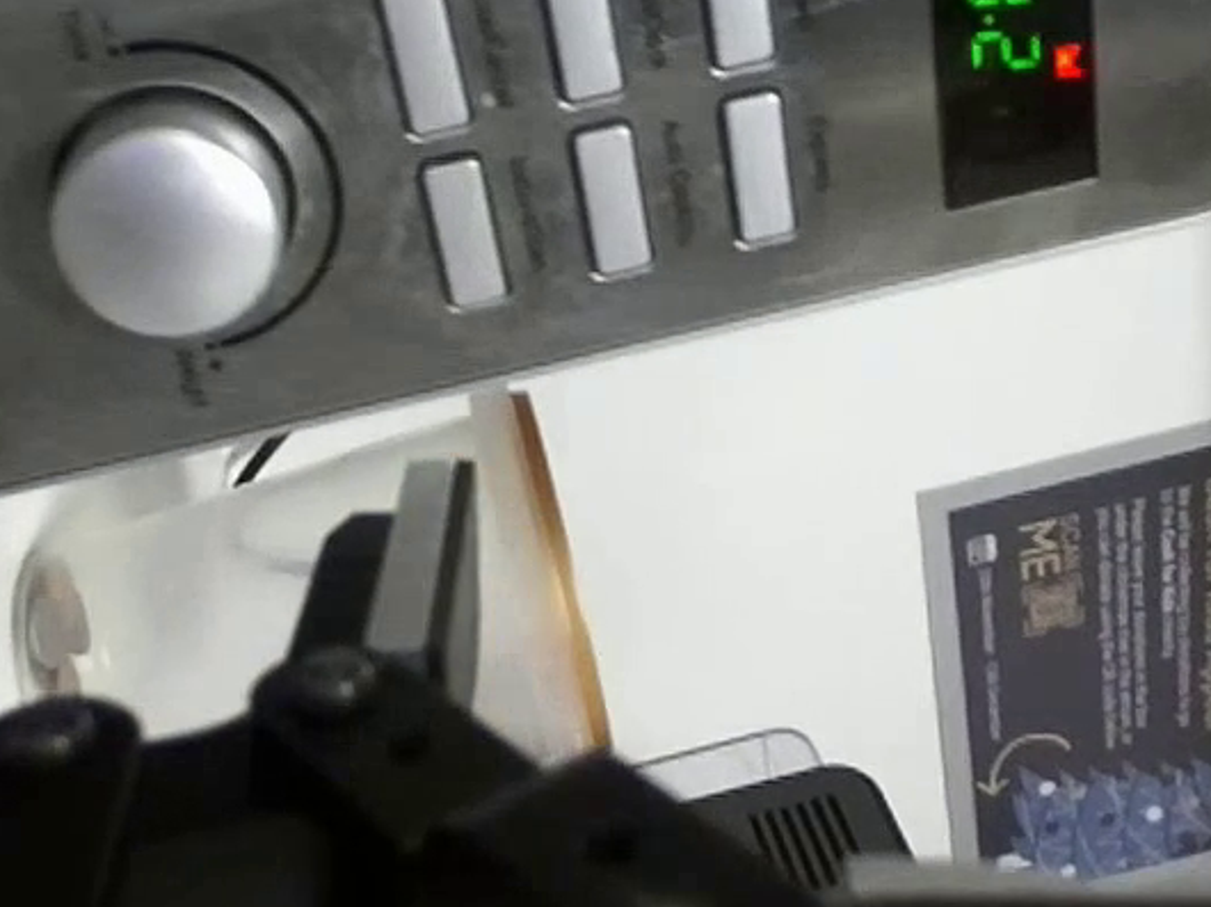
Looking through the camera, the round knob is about 0.220 metres away.
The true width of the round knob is 0.031 metres.
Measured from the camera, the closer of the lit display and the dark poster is the lit display.
